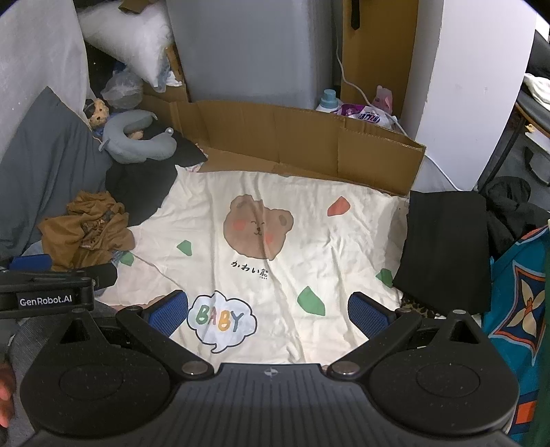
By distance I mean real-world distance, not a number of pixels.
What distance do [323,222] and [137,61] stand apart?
0.81 m

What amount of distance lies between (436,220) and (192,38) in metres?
0.88

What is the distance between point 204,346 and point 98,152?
731mm

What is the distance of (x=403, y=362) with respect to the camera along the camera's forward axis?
0.05m

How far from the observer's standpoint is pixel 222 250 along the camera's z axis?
2.256 ft

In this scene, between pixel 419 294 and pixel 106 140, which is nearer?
pixel 419 294

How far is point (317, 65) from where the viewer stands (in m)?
0.68

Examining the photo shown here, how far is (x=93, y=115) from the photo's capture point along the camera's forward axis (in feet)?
2.35

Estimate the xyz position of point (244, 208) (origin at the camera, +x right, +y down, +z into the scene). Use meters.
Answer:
(-0.083, -0.074, 0.755)

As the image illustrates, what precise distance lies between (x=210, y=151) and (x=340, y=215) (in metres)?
0.56

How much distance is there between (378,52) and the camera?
66.8cm

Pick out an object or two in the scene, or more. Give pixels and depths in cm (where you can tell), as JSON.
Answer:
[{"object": "cream bear-print sheet", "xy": [292, 220], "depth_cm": 71.8}, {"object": "crumpled brown garment", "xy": [88, 230], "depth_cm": 62.1}, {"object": "folded black garment", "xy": [443, 248], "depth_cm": 50.6}, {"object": "flattened cardboard box", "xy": [292, 138], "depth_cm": 76.3}, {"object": "teal patterned cloth", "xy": [523, 292]}, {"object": "loose black garment", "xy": [141, 189], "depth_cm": 76.6}]

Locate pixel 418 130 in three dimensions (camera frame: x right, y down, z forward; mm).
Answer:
(372, -265, 552)

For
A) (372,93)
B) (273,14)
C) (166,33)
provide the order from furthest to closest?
(372,93) → (166,33) → (273,14)

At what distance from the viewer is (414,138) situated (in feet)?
1.90

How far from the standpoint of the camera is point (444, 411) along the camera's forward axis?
0.04 meters

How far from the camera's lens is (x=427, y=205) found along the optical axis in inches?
22.87
